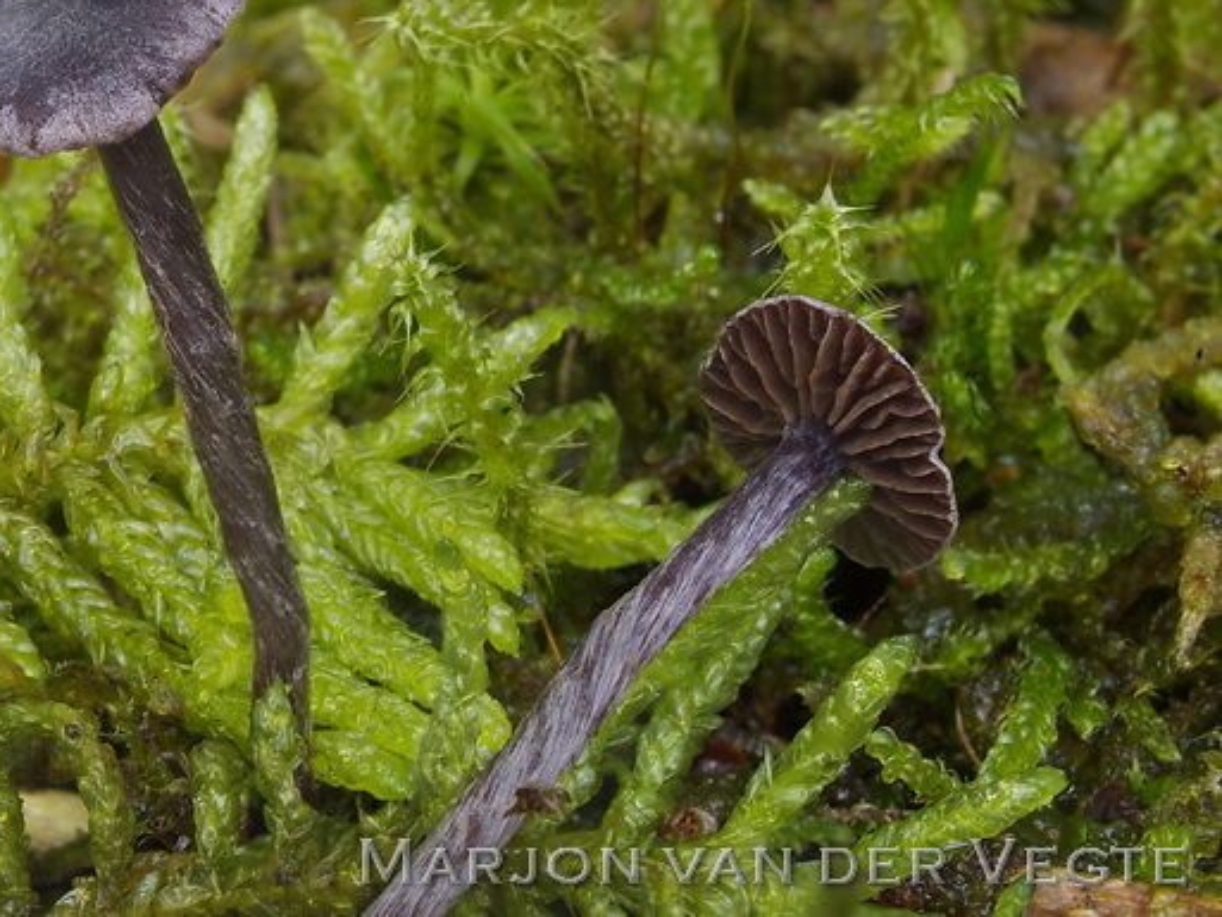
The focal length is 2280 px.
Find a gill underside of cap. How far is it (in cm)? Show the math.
Position in the image: (849, 406)
Opposite edges: (737, 315), (951, 534)
Size in pixels = √((951 − 737)² + (534 − 315)²) = 306 px
Actual size ≈ 1.8 cm
Depth = focal length × actual size ÷ size in pixels = 2280 × 1.8 ÷ 306 = 13.4 cm
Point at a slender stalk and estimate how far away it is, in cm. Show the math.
Position in the image: (213, 401)
Opposite edges: (136, 134), (303, 730)
Size in pixels = √((303 − 136)² + (730 − 134)²) = 619 px
Actual size ≈ 3.4 cm
Depth = focal length × actual size ÷ size in pixels = 2280 × 3.4 ÷ 619 = 12.5 cm
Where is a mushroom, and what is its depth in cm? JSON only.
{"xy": [110, 105], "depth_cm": 10.9}
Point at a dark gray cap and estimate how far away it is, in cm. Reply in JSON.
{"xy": [86, 39], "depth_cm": 11.2}
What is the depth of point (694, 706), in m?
0.135
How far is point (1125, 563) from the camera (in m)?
0.152
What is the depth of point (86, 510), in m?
0.147
